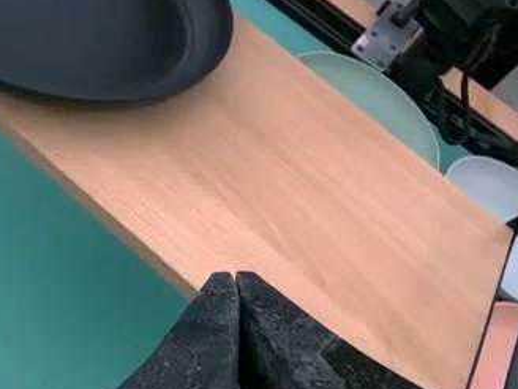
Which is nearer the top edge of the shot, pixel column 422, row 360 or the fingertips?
The fingertips are closer to the top edge than pixel column 422, row 360.
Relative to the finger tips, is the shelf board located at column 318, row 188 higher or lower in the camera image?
The shelf board located at column 318, row 188 is higher in the camera image.
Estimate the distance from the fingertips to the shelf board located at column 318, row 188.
19.4 centimetres in a straight line.
